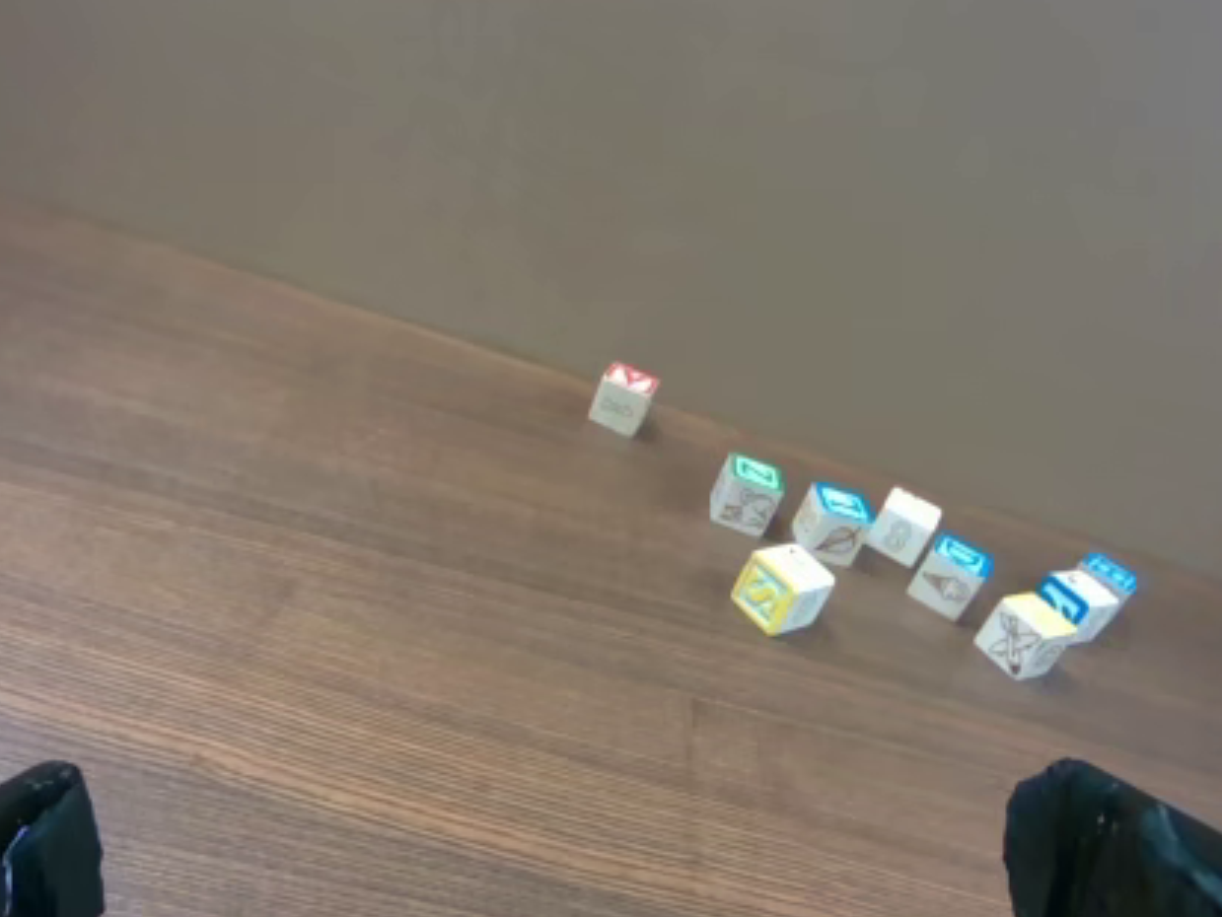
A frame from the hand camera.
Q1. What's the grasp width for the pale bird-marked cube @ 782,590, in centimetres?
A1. 3.9

